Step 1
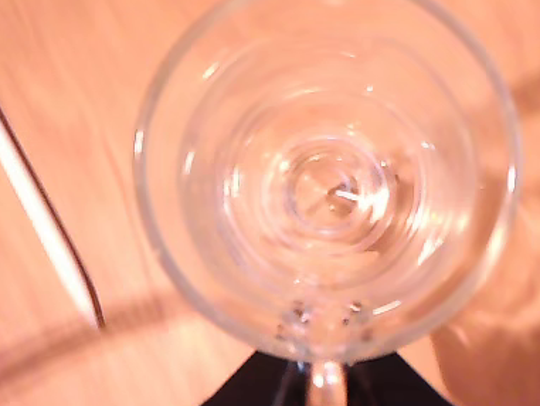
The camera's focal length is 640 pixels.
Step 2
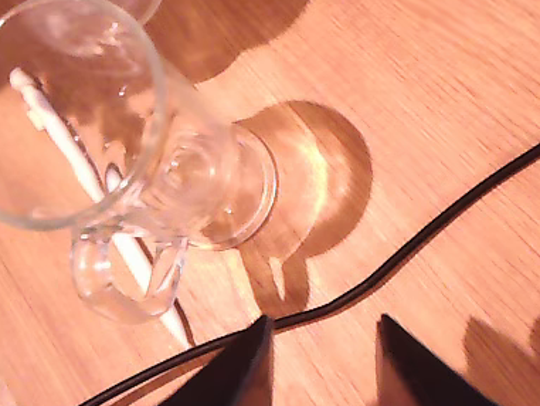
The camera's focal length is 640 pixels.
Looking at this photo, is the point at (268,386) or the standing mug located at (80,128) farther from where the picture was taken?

standing mug located at (80,128)

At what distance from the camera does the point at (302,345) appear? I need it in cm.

25.4

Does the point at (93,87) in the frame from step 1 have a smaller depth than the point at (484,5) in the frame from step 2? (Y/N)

N

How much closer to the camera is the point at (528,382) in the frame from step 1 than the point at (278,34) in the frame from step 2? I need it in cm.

3.8

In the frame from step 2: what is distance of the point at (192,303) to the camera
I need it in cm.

27.1

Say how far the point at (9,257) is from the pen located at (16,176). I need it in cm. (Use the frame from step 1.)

3.6

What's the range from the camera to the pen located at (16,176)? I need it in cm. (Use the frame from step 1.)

29.8

